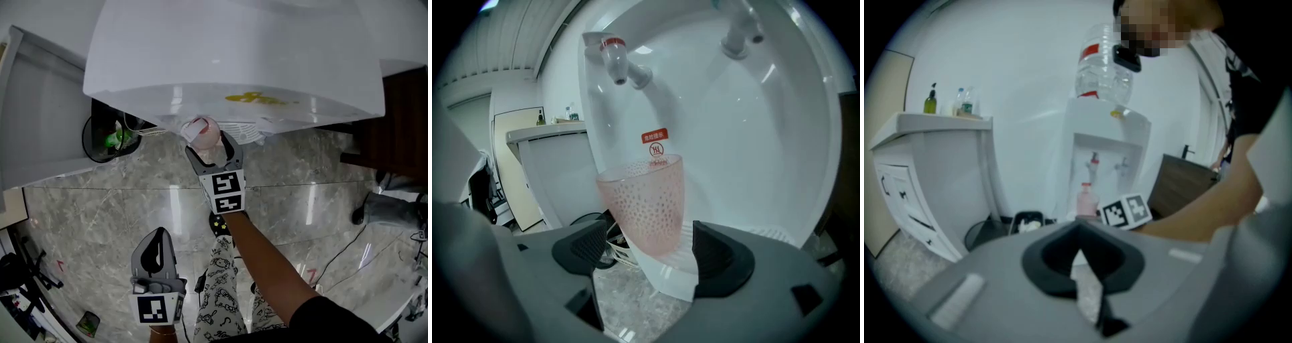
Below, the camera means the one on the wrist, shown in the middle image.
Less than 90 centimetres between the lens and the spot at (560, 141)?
yes
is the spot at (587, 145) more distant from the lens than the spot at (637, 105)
yes
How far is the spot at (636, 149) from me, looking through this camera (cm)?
13.3 centimetres
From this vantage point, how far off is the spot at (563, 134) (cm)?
43.9 centimetres
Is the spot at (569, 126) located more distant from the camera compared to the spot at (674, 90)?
yes
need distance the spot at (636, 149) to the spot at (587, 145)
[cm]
57.9 centimetres
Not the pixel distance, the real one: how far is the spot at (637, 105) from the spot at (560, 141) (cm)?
54.7 centimetres
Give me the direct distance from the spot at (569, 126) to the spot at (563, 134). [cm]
5.4 centimetres
